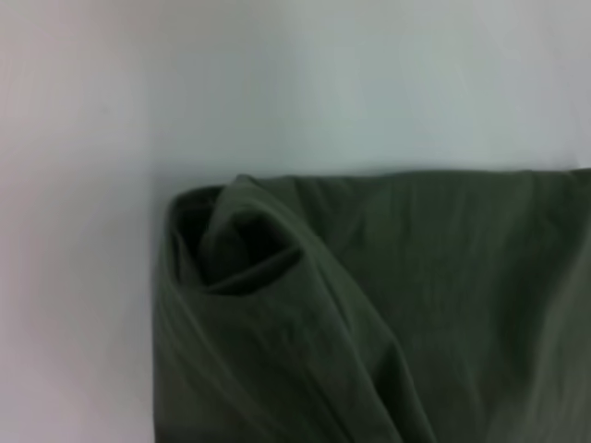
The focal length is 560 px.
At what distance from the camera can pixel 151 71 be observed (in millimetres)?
263

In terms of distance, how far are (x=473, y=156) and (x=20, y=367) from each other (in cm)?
31.3

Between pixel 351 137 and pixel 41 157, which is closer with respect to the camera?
pixel 41 157

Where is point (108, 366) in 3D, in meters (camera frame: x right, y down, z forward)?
(-0.072, 0.057, 0.226)

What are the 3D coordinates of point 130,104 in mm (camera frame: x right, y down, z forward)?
(-71, -54, 254)

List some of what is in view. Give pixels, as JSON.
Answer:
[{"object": "navy green shirt", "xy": [369, 323]}]

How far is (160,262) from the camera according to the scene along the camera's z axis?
0.243 meters

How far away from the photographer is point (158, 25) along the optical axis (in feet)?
0.885

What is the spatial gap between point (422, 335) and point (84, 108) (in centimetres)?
20.1

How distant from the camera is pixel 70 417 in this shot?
0.216 m

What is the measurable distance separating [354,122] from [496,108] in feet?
0.499

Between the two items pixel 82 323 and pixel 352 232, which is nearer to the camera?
pixel 82 323

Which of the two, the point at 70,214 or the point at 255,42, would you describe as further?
the point at 255,42

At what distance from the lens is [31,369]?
0.211m

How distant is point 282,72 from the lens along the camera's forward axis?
30.9cm

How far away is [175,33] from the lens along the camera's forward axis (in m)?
0.275

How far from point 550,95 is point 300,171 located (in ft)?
0.951

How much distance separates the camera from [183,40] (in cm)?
27.7
